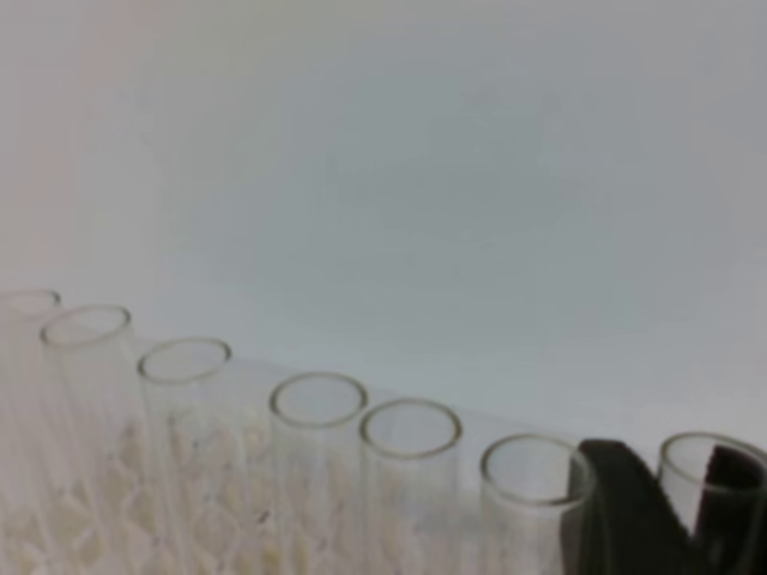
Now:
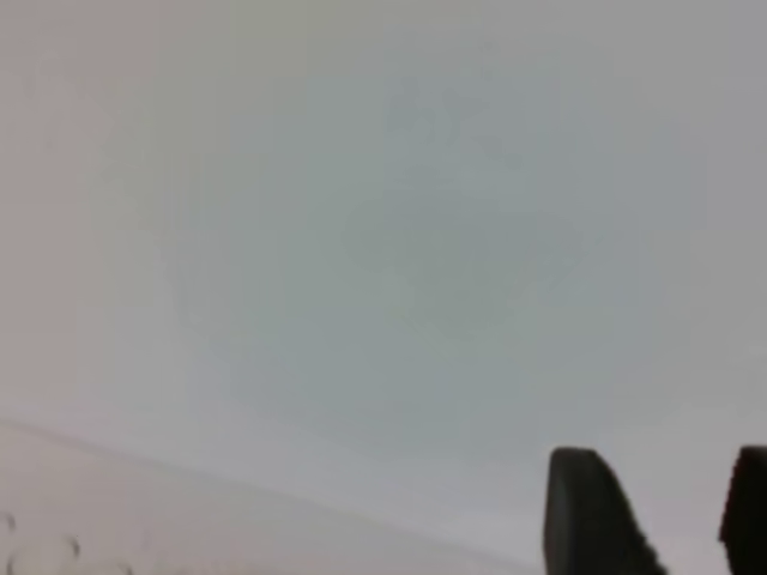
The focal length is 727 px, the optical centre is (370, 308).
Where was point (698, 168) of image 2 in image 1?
out of view
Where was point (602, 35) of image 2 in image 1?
out of view
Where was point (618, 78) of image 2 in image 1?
out of view
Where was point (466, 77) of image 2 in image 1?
out of view
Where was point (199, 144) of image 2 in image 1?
out of view
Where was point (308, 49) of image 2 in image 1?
out of view
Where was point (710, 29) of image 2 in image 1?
out of view
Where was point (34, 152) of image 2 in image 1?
out of view
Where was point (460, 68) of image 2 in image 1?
out of view
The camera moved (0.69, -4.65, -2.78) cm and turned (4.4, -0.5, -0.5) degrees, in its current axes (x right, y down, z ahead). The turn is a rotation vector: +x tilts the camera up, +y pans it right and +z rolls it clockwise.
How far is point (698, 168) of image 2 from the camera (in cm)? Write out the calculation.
Match in image 1: out of view, so can't triangulate
Depth: about 28.3 cm
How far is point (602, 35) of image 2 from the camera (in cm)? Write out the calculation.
Match in image 1: out of view, so can't triangulate
Depth: about 27.5 cm
